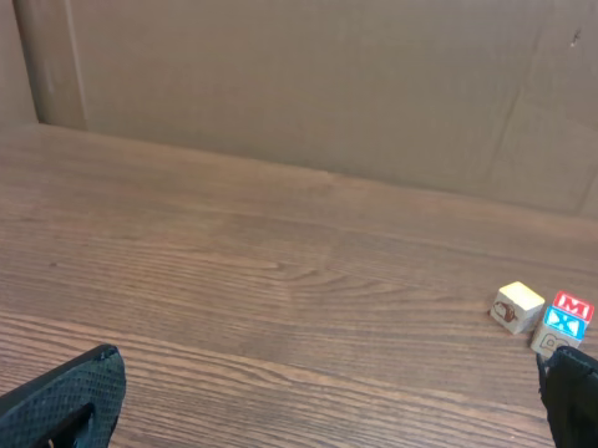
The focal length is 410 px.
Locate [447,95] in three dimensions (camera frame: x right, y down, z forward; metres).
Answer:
(0.203, -0.176, 0.537)

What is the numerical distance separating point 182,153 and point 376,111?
295 mm

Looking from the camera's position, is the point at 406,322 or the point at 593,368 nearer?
the point at 593,368

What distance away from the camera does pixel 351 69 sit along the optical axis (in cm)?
55.1

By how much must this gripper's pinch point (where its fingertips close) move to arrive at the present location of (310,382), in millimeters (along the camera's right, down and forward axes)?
(3, 79, 193)

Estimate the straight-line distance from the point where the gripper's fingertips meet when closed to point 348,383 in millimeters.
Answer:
212

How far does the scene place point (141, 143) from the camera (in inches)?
25.19

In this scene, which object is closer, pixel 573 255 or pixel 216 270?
pixel 216 270

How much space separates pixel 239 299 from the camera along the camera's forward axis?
0.357 meters

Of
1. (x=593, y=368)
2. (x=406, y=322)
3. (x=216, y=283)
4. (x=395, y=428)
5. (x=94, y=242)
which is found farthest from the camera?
(x=94, y=242)

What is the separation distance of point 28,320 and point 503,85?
57.5 centimetres

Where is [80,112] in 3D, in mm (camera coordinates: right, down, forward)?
(-362, -186, 698)

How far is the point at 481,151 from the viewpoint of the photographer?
563 millimetres

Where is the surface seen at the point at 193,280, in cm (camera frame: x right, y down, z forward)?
(-9.4, 5.1, 37.3)

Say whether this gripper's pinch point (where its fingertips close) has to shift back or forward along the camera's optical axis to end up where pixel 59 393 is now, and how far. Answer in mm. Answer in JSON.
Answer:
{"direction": "back", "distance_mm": 18}

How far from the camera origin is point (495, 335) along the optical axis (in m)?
0.342

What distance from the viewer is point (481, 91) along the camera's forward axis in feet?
1.726

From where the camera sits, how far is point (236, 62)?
1.925ft

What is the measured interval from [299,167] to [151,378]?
40.1cm

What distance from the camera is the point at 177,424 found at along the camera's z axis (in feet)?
0.834

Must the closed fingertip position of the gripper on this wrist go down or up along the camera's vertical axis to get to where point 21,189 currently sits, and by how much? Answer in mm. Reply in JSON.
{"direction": "up", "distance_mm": 73}

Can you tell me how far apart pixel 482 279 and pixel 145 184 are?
0.416m

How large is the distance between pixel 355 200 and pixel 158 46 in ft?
1.205

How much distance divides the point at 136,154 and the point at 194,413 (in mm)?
438

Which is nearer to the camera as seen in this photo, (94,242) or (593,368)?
(593,368)

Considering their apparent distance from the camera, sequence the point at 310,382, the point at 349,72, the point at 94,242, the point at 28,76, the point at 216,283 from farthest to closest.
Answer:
the point at 28,76 > the point at 349,72 > the point at 94,242 > the point at 216,283 > the point at 310,382

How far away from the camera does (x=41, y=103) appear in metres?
0.717
